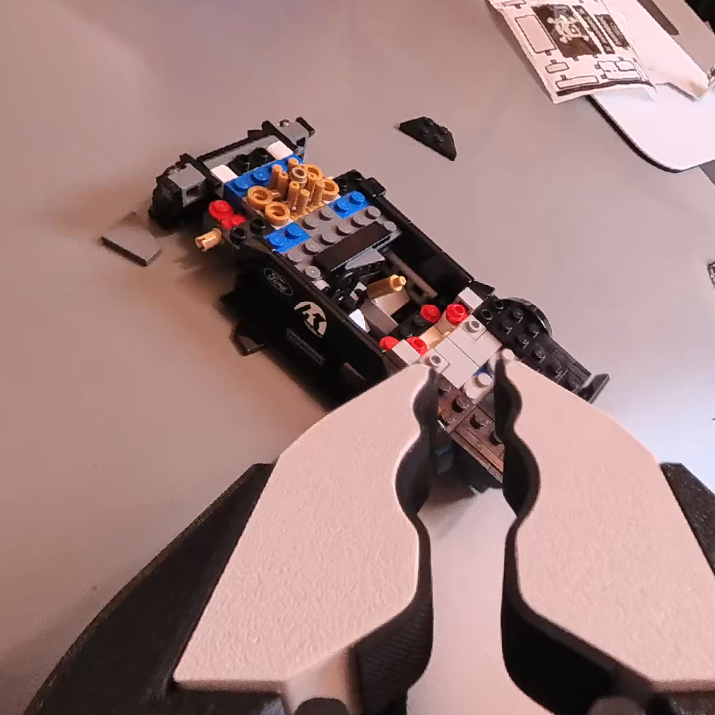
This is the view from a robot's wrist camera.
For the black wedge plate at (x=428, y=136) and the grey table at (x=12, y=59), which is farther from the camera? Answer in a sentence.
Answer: The black wedge plate lies farther out.
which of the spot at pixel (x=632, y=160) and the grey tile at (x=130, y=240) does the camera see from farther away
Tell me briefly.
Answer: Farther: the spot at pixel (x=632, y=160)
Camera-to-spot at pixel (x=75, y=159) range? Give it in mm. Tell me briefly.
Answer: About 230 millimeters from the camera.
